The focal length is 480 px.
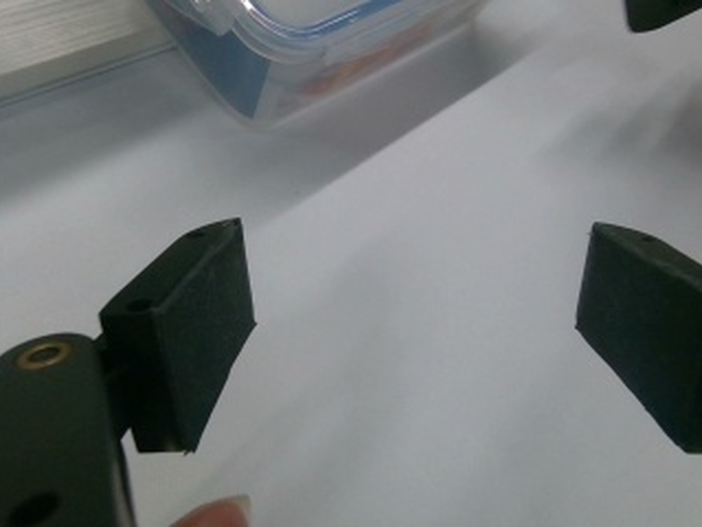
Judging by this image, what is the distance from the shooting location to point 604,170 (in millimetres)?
250

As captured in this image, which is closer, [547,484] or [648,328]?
[648,328]

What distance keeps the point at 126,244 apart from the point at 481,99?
0.640 ft

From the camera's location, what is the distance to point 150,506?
0.448 feet

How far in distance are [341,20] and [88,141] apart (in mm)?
113

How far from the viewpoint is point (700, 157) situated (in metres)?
0.275

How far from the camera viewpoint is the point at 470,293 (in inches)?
7.62

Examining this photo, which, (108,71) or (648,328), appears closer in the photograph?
(648,328)

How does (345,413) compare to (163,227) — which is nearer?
(345,413)

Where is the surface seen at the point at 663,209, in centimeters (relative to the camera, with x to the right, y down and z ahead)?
(16.8, -2.9, 24.3)

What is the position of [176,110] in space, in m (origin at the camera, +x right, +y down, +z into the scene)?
(-0.077, -0.068, 0.216)

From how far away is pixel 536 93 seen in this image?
0.273 m

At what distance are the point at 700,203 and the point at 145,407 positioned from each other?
0.294 meters

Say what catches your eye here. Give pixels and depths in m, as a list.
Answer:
- container [303, 42]: 0.172 m

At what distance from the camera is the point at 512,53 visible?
0.946ft

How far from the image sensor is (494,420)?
0.547ft

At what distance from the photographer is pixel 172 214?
18.8cm

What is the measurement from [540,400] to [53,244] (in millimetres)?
185
